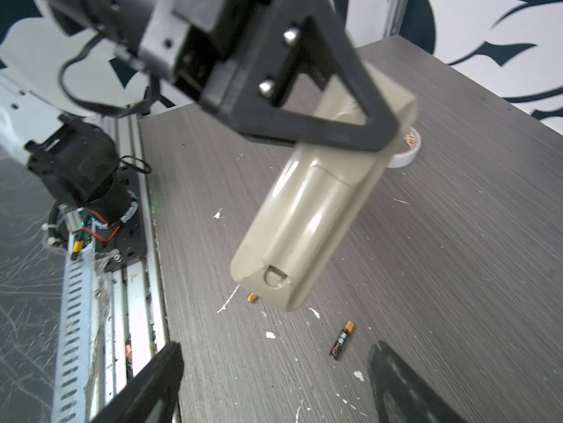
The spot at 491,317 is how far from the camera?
295 mm, roughly.
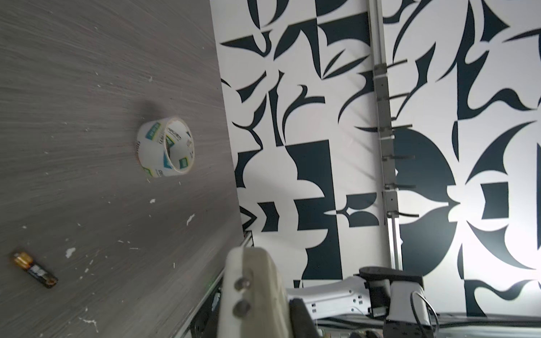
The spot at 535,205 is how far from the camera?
664 mm, roughly.
